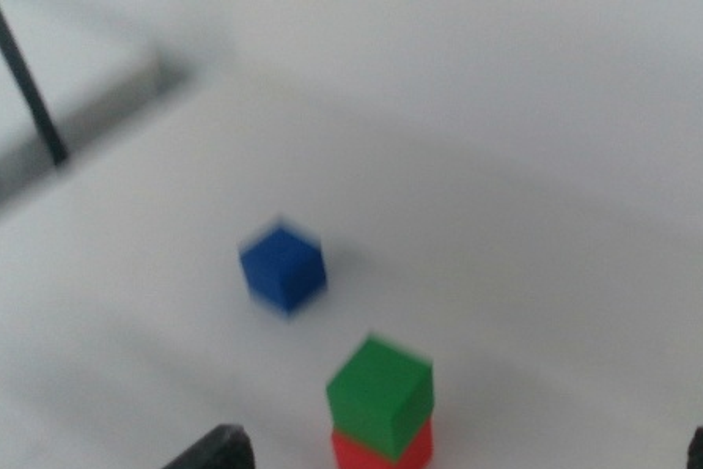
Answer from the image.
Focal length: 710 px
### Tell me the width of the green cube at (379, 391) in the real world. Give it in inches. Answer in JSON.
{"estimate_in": 2.6}

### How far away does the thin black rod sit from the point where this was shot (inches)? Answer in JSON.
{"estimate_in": 30.3}

